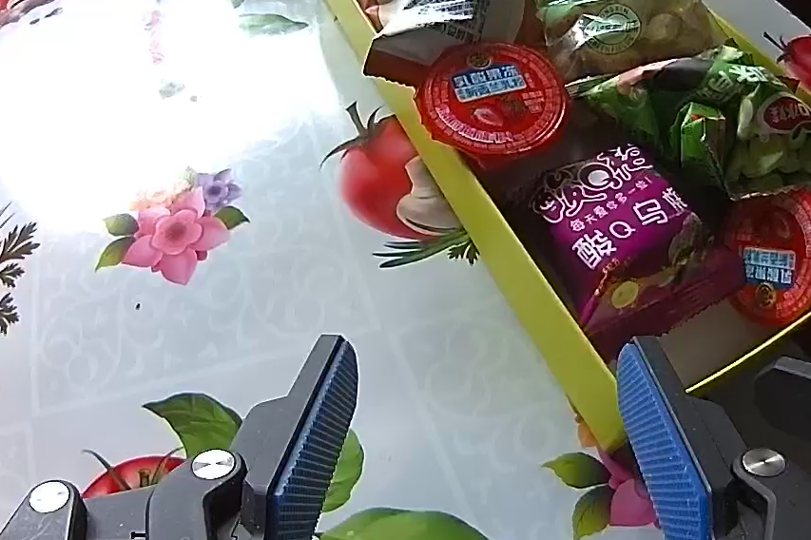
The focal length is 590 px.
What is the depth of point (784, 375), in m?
0.115
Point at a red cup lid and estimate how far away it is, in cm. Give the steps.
Position in the image: (493, 101)
Edges: (417, 100), (568, 100)
Apparent size = 568 - 417 = 151 px
Real size: about 4.7 cm
Distance = focal length * real size / apparent size = 590 * 4.7 / 151 = 18.4 cm
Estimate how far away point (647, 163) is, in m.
0.177
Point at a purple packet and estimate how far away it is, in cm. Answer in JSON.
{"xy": [636, 260], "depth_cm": 15.7}
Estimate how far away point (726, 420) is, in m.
0.087
